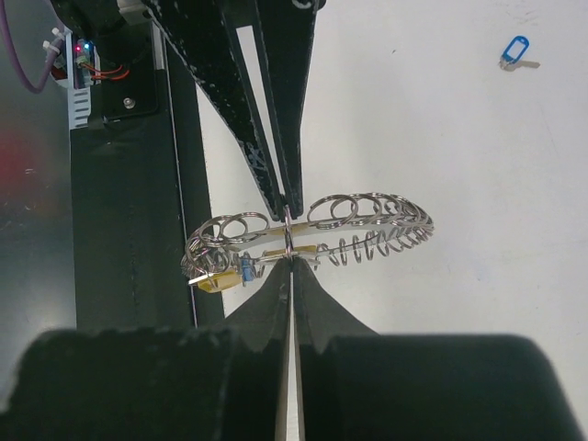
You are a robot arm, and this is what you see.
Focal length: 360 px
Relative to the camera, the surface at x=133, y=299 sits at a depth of 0.41 metres.
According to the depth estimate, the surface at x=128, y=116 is 0.45 metres from the camera.
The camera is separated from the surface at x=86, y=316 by 0.40 metres.
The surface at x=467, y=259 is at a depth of 0.43 metres.
